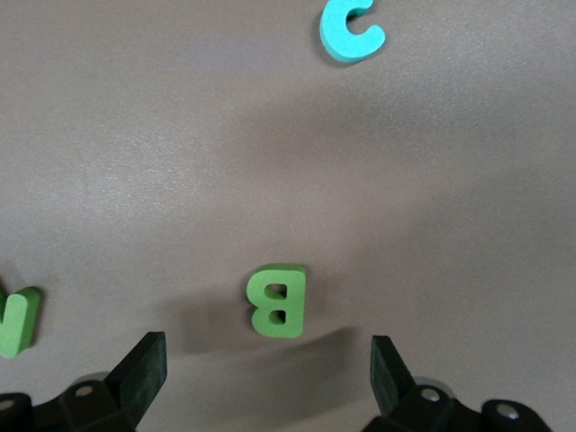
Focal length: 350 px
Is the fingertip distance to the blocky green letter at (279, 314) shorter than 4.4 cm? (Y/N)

Y.

